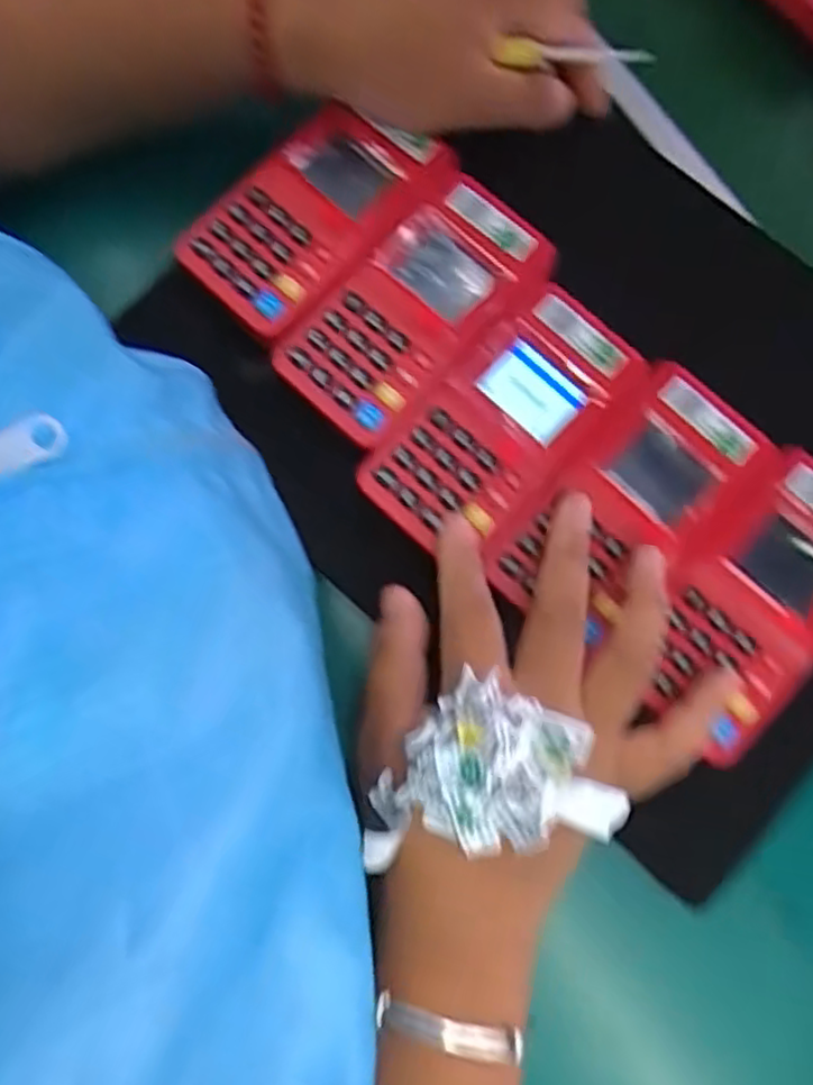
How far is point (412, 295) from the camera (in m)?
0.32
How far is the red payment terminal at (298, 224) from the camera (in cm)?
33.5
